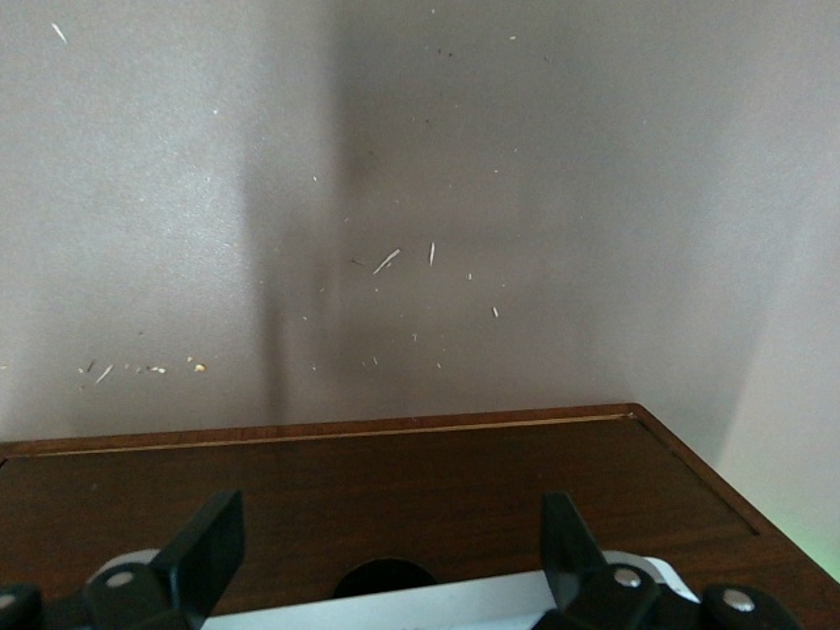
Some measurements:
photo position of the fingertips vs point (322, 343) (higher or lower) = lower
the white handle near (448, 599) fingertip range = 3.2 centimetres
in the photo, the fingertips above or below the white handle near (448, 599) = above
